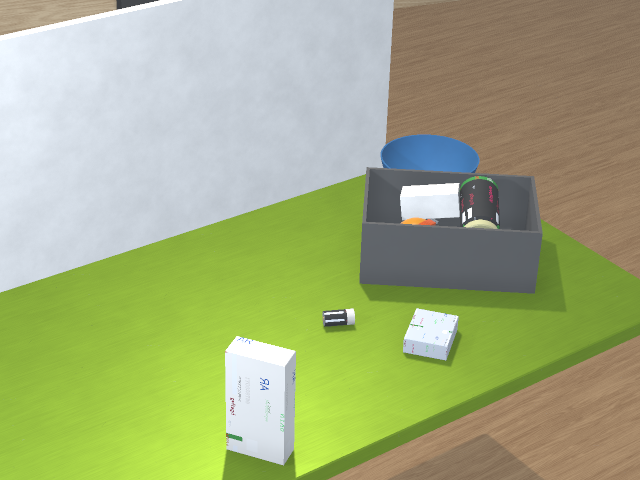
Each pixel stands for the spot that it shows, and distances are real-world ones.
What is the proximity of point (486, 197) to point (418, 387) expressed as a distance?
1.359ft

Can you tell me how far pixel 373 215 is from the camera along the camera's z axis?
2.443 meters

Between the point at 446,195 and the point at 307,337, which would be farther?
the point at 446,195

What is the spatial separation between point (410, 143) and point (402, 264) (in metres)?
0.431

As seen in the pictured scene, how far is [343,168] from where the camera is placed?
2821 mm

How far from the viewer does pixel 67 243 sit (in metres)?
2.482

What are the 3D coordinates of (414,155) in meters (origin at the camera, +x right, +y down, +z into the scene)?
(0.186, -0.167, 2.630)

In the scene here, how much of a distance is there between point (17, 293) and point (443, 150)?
0.886m

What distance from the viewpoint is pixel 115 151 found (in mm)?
2454

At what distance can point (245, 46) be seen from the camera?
2.524 metres

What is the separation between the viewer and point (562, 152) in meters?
4.304

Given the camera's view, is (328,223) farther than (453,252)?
Yes

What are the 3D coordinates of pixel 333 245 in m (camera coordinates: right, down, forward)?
(0.024, 0.010, 2.395)

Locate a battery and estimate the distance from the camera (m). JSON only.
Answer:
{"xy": [338, 317], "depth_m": 2.165}

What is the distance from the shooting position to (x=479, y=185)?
2319 millimetres

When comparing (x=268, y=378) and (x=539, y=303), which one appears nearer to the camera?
(x=268, y=378)

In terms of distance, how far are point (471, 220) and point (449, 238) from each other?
60 mm

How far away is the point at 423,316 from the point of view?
216.0cm
